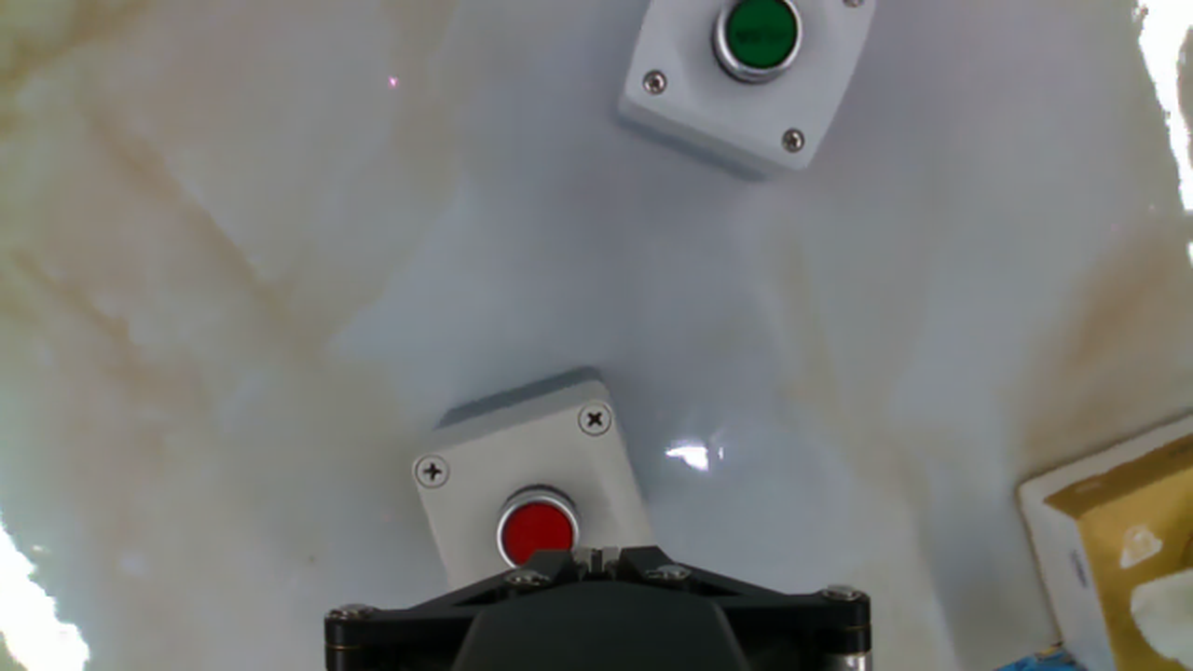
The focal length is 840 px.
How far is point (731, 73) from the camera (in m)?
0.29
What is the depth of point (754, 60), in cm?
28.2
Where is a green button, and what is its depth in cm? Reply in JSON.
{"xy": [755, 36], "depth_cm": 28.1}
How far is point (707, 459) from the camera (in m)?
0.39
